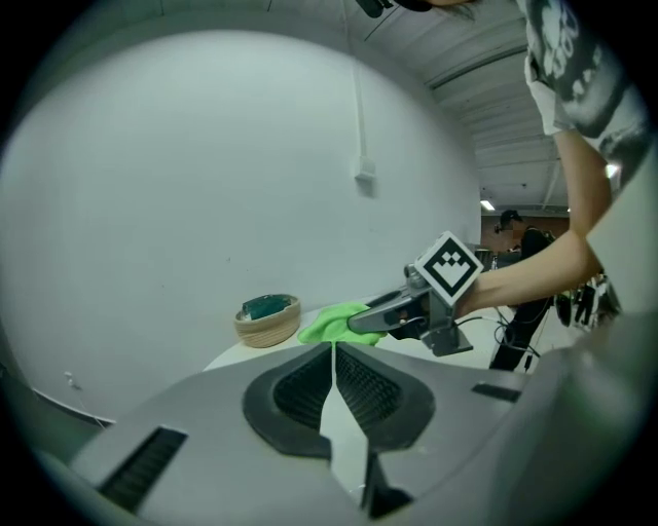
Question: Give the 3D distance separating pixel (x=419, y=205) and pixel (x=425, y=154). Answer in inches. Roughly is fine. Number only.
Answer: 15

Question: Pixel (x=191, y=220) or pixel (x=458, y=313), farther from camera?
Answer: pixel (x=191, y=220)

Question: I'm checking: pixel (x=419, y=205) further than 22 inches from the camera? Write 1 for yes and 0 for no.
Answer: 1

